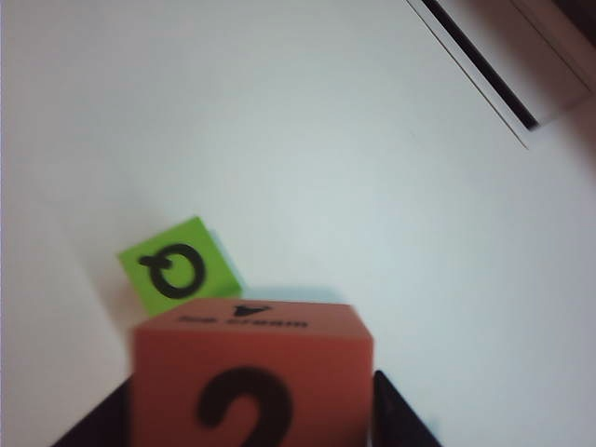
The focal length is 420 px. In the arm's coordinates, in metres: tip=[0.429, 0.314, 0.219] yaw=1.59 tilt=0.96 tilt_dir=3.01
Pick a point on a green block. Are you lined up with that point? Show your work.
Green block: at (179, 265)
Spot straight below the gripper: (263, 387)
Gap right in the image ≈ -0.034 m
Gap up in the image ≈ 0.064 m
Image right, in the arm's axes = (cos(yaw), sin(yaw)) = (cos(1.59), sin(1.59)) = (-0.019, 1.000)
Image up, in the arm's axes = (-sin(yaw), cos(yaw)) = (-1.000, -0.019)
Move = gap right × image right + gap up × image up = -0.034 × (-0.019, 1.000) + 0.064 × (-1.000, -0.019) = (-0.063, -0.035) m
New position = tip + move = (0.429, 0.314) + (-0.063, -0.035) = (0.366, 0.279) m
Length of the move = √((-0.063)² + (-0.035)²) = 0.072 m
Lined up (within 0.02 m)? 0.072 ≥ 0.02, so no
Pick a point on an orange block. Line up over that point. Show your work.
Orange block: at (235, 372)
Spot straight below the gripper: (263, 387)
Gap right in the image ≈ -0.007 m
Gap up in the image ≈ 0.002 m
Image right, in the arm's axes = (cos(yaw), sin(yaw)) = (cos(1.59), sin(1.59)) = (-0.019, 1.000)
Image up, in the arm's axes = (-sin(yaw), cos(yaw)) = (-1.000, -0.019)
Move = gap right × image right + gap up × image up = -0.007 × (-0.019, 1.000) + 0.002 × (-1.000, -0.019) = (-0.002, -0.007) m
New position = tip + move = (0.429, 0.314) + (-0.002, -0.007) = (0.427, 0.307) m
Length of the move = √((-0.002)² + (-0.007)²) = 0.007 m
Lined up before moving (within 0.02 m)? 0.007 < 0.02, so yes
